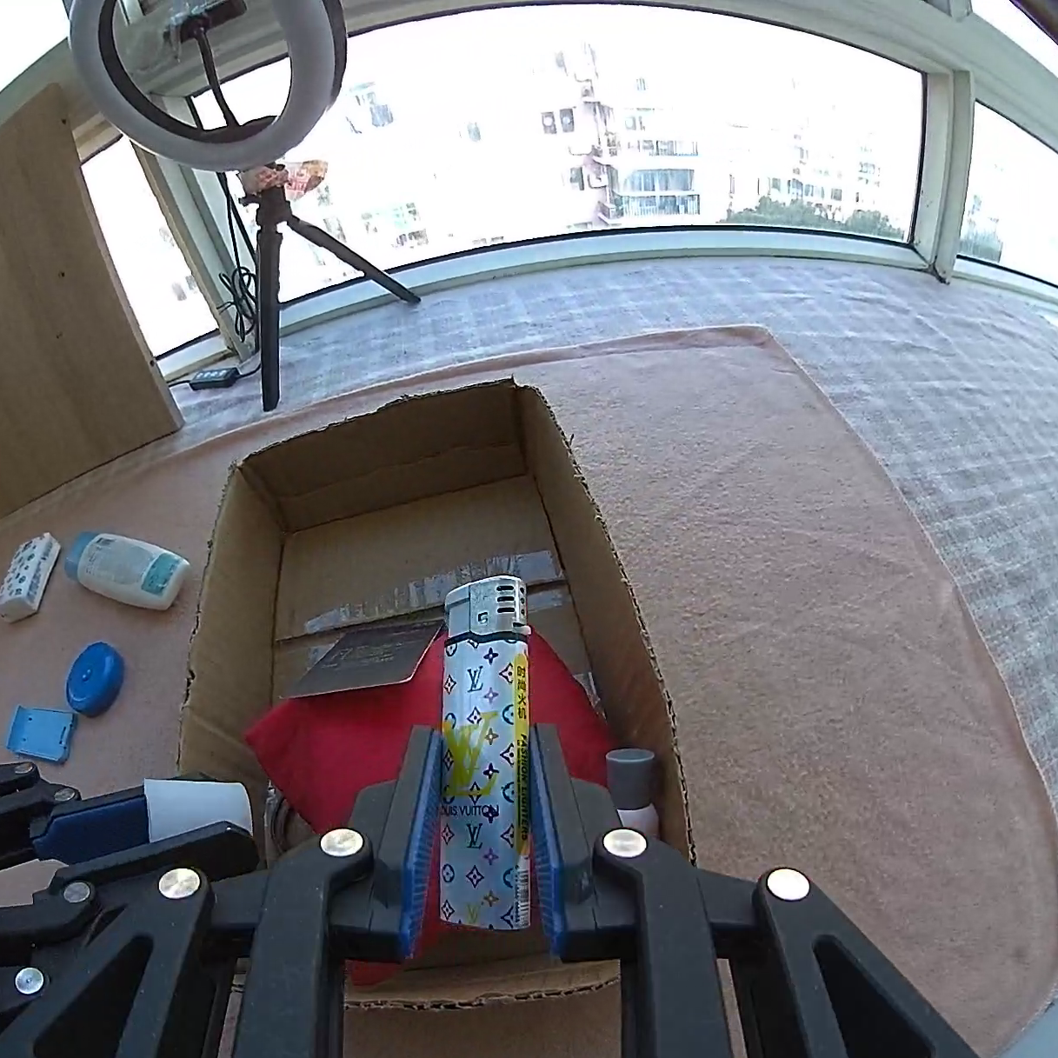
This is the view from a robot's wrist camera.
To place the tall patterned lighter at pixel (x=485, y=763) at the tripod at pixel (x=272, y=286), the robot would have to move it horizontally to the left in the image.
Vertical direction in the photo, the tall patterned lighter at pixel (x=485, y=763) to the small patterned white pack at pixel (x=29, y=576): up.
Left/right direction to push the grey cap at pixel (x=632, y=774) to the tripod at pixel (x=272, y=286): left.
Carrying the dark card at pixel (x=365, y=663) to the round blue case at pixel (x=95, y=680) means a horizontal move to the left in the frame.
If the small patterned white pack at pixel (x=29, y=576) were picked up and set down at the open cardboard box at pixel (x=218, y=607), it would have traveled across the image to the right.
